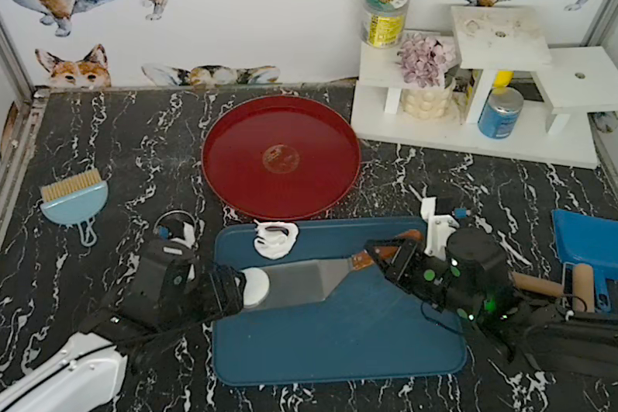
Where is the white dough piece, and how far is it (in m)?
(274, 240), 0.986 m
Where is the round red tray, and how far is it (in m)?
(281, 157), 1.119 m
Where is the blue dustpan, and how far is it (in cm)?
(579, 239), 100.3 cm
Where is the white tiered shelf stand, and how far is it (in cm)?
(496, 85), 108.7 cm
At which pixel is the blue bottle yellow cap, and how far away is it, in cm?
(500, 112), 107.8 cm
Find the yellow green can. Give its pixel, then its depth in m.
(384, 7), 1.031 m
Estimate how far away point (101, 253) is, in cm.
99.1
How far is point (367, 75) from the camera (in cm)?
104.0
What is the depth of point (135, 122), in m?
1.189
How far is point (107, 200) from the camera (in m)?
1.058
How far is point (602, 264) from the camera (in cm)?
94.2
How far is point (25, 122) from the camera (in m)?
1.234
